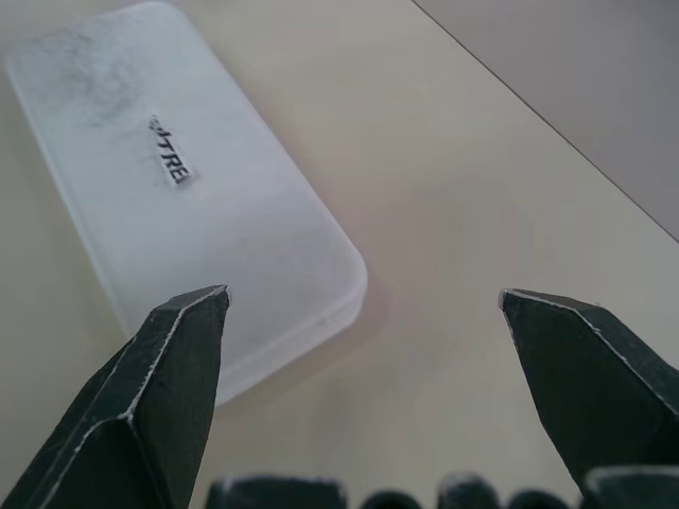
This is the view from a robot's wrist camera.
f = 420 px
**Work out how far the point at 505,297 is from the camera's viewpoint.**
It's 10.0 cm away.

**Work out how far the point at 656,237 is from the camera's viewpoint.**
It's 20.7 cm away.

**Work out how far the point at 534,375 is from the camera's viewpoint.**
It's 8.7 cm away.

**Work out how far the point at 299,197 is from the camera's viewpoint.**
It's 18.4 cm away.

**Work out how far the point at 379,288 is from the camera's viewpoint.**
It's 17.8 cm away.

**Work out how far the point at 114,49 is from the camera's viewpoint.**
It's 21.8 cm away.

